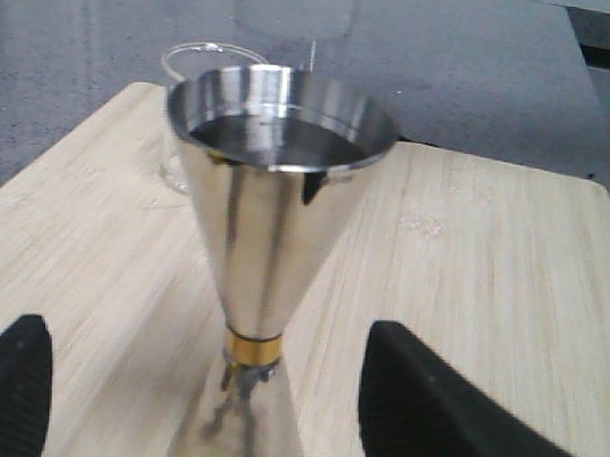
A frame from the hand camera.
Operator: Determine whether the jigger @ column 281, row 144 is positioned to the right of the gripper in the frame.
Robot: Yes
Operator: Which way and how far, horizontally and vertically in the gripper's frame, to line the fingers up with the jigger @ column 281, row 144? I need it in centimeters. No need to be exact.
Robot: Shift 2 cm to the right and 3 cm up.
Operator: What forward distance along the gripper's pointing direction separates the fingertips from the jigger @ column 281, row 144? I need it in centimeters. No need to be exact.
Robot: It's 4 cm.
